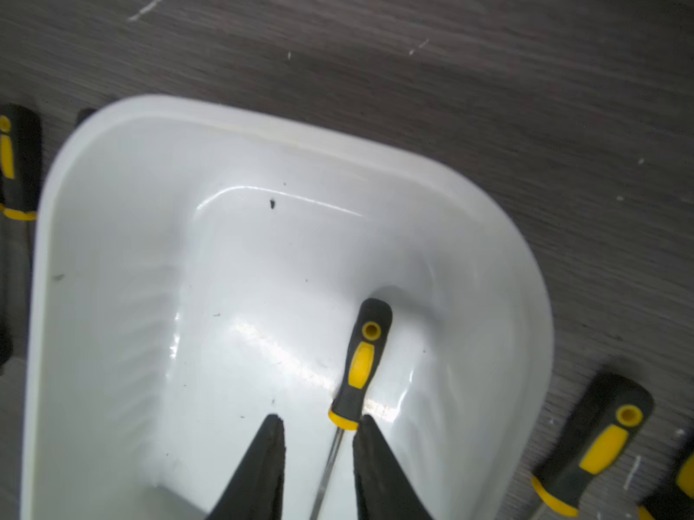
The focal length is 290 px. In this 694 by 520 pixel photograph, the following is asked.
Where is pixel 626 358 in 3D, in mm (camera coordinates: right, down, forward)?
(117, 39, 133)

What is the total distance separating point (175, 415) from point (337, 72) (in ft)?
0.65

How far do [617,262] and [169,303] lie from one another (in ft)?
0.69

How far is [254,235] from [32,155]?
15.2 centimetres

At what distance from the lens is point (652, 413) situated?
4.88 inches

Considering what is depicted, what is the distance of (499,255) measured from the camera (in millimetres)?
75

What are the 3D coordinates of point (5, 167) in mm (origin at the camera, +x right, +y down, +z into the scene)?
(-202, -51, 157)

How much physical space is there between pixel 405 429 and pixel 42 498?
0.542ft

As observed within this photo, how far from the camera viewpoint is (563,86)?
12.3 centimetres

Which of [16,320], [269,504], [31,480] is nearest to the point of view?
[269,504]

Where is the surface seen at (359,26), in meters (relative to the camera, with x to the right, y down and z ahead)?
(0.005, -0.097, 0.131)

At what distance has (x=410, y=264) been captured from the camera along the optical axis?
13.8 centimetres

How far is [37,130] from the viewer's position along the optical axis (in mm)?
164

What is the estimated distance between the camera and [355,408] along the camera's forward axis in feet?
0.46

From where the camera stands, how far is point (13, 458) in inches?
8.20

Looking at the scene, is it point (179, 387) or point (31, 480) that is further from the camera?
point (179, 387)

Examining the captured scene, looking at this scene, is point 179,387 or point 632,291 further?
point 179,387

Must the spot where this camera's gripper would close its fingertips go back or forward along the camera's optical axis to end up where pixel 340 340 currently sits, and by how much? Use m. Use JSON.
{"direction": "forward", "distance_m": 0.054}

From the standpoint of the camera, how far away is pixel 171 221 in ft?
0.46

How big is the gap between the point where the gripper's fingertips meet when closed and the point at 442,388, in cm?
6.7

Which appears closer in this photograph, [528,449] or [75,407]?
[75,407]

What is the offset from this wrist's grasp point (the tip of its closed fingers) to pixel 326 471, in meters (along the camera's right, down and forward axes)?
(-0.005, 0.058, 0.065)

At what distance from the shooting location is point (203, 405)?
16.6cm

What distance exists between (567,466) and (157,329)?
0.20m

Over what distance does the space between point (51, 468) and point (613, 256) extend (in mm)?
252

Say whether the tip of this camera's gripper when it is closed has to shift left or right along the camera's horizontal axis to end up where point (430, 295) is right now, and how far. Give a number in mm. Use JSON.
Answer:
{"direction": "right", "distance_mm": 45}

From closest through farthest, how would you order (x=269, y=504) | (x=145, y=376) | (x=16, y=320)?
(x=269, y=504) < (x=145, y=376) < (x=16, y=320)
